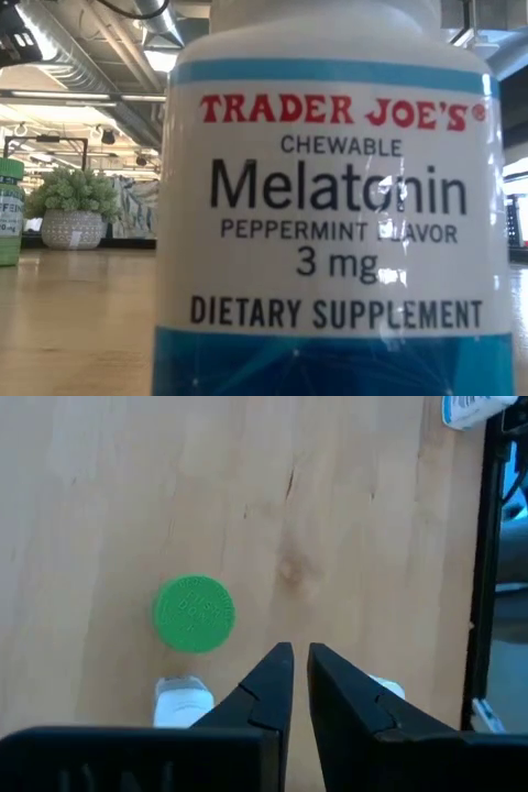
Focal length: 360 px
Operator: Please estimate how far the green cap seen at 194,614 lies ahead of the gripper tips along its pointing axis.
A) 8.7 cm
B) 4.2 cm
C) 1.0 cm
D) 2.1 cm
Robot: A)
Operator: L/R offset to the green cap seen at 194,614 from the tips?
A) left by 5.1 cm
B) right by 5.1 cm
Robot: A)
